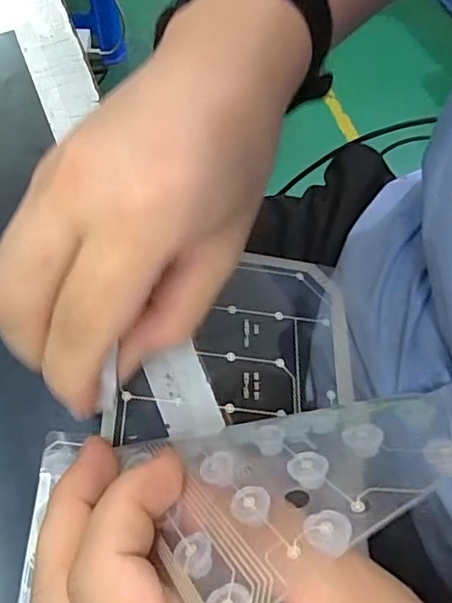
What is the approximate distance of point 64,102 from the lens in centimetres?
23.9

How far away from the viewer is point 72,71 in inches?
9.74

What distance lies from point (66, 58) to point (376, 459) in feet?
0.73

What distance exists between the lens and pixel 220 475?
0.17m

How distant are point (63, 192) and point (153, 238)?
2.9 centimetres

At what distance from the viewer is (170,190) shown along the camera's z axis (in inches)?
5.65

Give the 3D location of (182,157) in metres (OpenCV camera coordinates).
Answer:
(-0.013, -0.042, 0.150)

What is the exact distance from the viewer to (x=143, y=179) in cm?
14.2

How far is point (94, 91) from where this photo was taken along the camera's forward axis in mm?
245

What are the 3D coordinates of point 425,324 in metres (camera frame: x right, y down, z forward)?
(0.102, 0.009, 0.315)

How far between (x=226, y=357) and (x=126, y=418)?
0.144ft

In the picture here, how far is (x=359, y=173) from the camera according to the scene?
0.49 m

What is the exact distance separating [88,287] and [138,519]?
0.06 meters

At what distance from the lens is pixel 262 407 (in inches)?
8.27

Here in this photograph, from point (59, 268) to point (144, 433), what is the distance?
7.8 cm

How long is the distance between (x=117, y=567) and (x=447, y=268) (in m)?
0.18

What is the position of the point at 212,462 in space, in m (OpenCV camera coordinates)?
(-0.006, 0.046, 0.171)

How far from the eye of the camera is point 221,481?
0.540 feet
